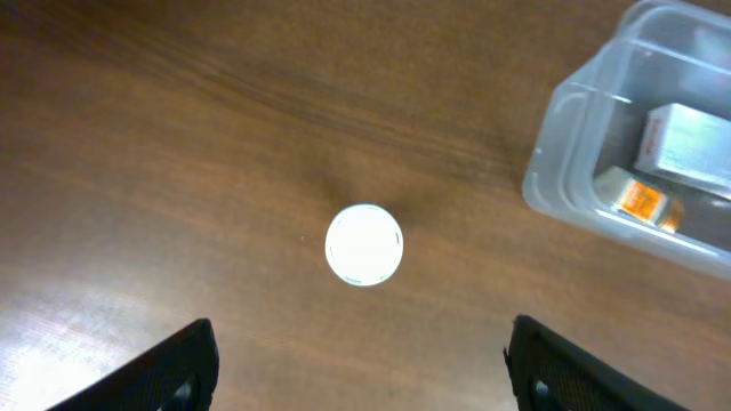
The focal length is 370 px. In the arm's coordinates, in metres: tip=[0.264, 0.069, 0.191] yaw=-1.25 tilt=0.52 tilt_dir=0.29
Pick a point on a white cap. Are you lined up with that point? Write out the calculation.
White cap: at (363, 240)
Going straight down, the gripper lands at: (361, 293)
Error right in the picture ≈ 0.001 m
Error up in the picture ≈ 0.023 m
Picture right, in the arm's axes = (cos(yaw), sin(yaw)) = (cos(-1.25), sin(-1.25)) = (0.315, -0.949)
Picture up, in the arm's axes = (-sin(yaw), cos(yaw)) = (0.949, 0.315)
Move = error right * picture right + error up * picture up = 0.001 * (0.315, -0.949) + 0.023 * (0.949, 0.315) = (0.022, 0.006) m
Target = tip + move = (0.264, 0.069) + (0.022, 0.006) = (0.286, 0.075) m
Distance to move = sqrt(0.022^2 + 0.006^2) = 0.023 m
Lined up (within 0.02 m)? 0.023 >= 0.02, so no
